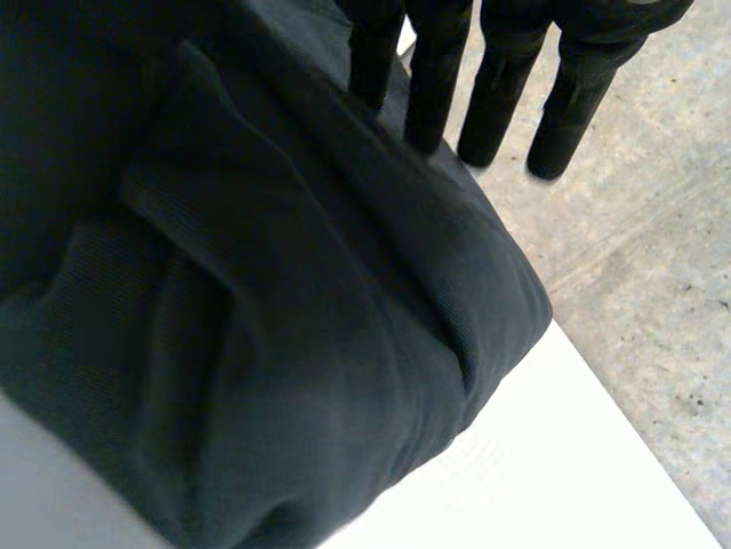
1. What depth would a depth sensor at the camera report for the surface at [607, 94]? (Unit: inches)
I'd say 25.9 inches.
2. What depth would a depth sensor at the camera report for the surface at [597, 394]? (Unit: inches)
I'd say 19.6 inches.
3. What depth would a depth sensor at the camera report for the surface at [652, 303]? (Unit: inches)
I'd say 22.3 inches.
